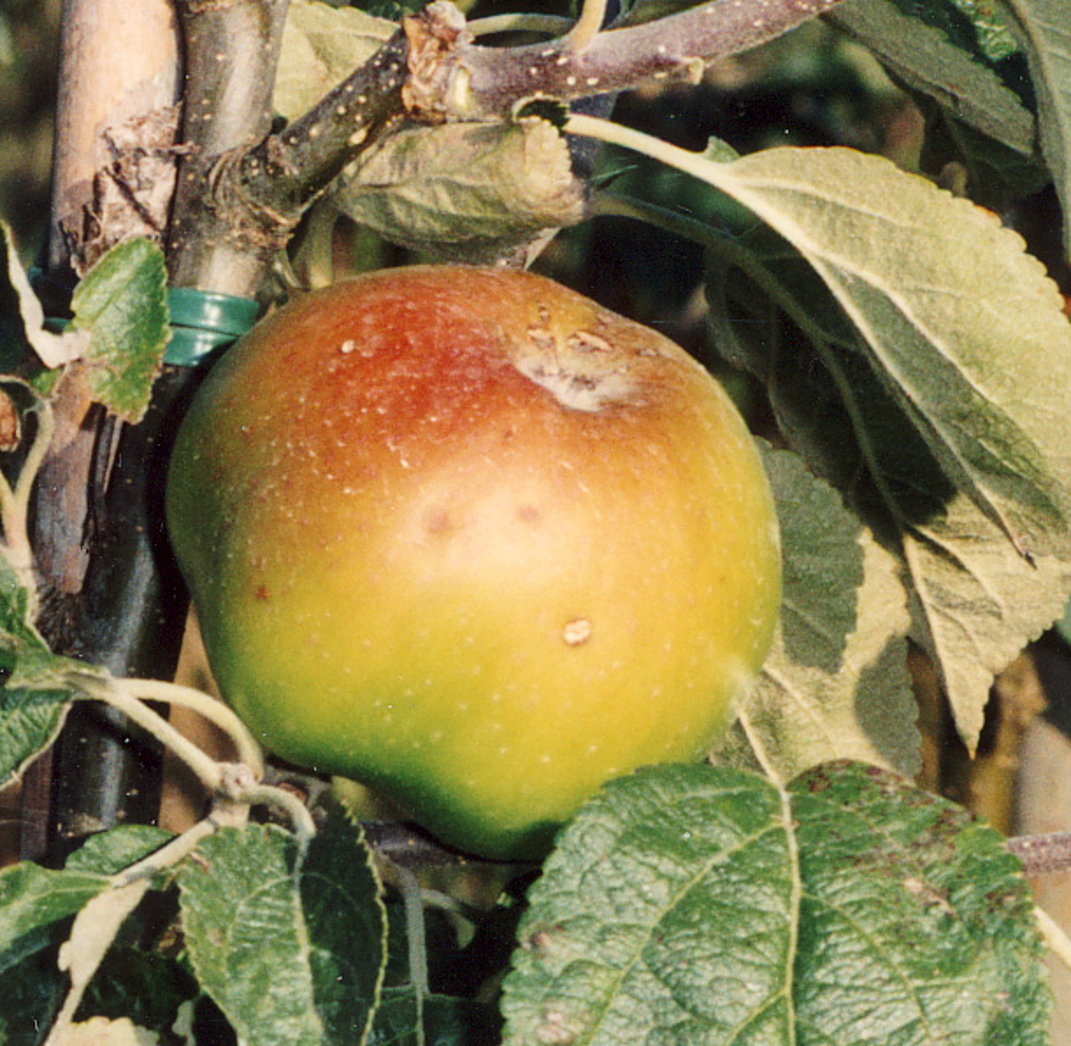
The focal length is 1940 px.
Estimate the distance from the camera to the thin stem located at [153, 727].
0.245m
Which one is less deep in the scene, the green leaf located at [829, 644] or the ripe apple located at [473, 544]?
the ripe apple
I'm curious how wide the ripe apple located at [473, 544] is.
0.079m
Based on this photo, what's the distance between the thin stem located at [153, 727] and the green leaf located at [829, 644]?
0.110m
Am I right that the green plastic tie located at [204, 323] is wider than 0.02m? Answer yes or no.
no
